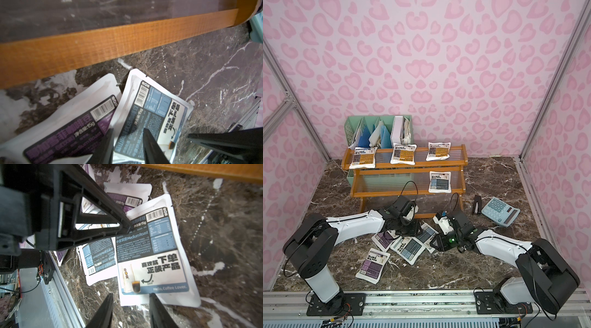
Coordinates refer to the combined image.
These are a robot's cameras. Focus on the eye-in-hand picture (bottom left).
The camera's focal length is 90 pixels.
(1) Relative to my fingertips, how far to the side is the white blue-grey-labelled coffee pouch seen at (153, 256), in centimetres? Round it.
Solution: Right by 3 cm
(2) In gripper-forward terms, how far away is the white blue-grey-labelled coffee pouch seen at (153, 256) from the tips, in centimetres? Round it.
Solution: 4 cm
